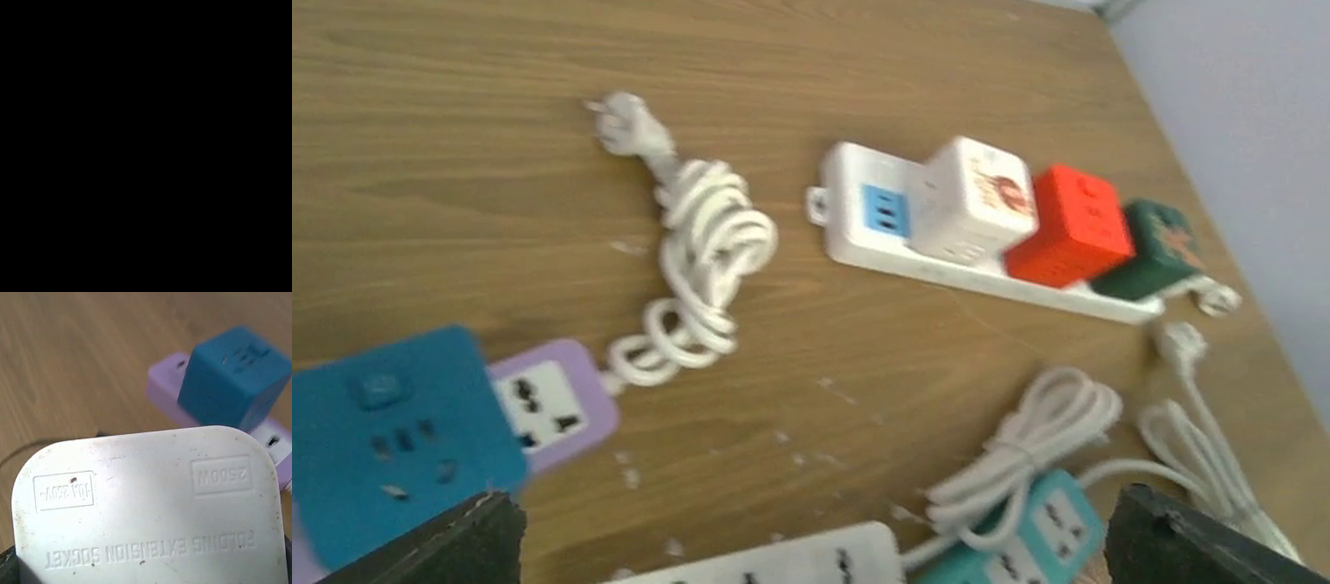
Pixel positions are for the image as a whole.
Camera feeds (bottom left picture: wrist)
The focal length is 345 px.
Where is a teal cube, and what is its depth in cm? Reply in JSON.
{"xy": [238, 379], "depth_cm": 23.6}
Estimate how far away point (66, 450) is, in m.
0.08
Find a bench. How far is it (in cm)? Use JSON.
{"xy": [46, 349], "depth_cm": 36.8}
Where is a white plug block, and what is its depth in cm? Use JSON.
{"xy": [146, 524], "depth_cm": 8.1}
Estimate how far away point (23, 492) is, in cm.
8.1
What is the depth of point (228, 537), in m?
0.08
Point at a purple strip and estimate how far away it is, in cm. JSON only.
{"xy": [291, 450], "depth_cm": 28.3}
